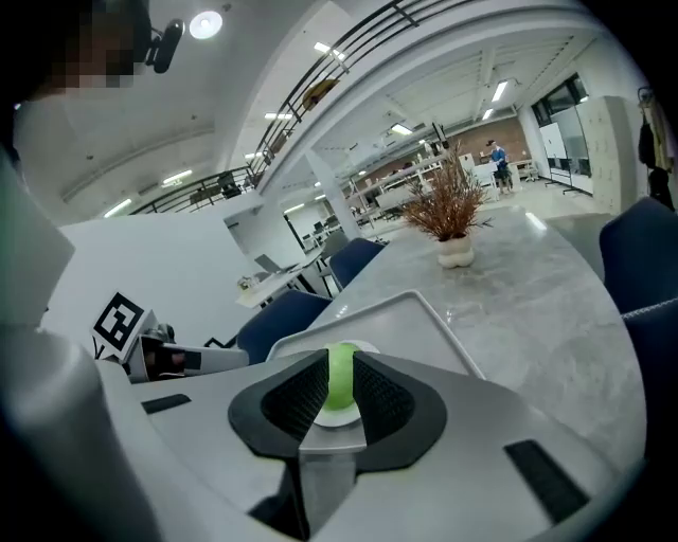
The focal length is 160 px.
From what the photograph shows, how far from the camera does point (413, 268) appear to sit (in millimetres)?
472

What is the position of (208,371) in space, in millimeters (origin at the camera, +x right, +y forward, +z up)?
(-145, 132, -107)

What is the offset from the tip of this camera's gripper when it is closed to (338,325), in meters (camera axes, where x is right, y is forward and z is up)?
(0.006, 0.264, -0.068)

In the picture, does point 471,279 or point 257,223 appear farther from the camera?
point 257,223

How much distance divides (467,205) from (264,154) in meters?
5.102

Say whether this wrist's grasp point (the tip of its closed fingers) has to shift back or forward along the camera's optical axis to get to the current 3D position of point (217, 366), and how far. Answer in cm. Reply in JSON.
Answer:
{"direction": "forward", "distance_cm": 3.5}

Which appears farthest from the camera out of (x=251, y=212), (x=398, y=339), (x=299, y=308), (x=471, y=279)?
(x=251, y=212)

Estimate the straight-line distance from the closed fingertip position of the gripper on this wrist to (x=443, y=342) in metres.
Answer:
0.203

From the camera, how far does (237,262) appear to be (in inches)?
99.10

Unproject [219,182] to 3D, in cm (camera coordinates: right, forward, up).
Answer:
(-337.9, 353.8, 262.0)

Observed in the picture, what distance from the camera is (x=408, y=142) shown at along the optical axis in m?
1.910

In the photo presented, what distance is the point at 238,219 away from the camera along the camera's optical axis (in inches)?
168.20

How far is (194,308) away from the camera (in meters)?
1.924

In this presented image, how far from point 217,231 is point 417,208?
3039 mm

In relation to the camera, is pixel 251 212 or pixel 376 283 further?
pixel 251 212

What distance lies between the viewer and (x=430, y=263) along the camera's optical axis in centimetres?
44.8

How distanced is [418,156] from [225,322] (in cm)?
408.3

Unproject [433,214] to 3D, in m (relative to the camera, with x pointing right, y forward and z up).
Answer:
(0.209, 0.311, 0.134)

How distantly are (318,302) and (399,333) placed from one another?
1.318 ft

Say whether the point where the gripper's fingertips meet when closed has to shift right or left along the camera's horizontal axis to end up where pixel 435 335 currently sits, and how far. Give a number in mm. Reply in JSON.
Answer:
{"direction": "right", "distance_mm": 164}

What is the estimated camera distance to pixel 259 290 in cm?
126.9

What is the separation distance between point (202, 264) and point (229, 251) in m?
0.493

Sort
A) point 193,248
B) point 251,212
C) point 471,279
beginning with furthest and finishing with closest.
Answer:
point 251,212, point 193,248, point 471,279

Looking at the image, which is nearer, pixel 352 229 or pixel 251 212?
pixel 352 229

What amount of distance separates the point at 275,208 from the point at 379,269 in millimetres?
5703

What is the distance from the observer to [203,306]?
2.038 meters

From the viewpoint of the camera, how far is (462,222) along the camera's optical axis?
294 millimetres
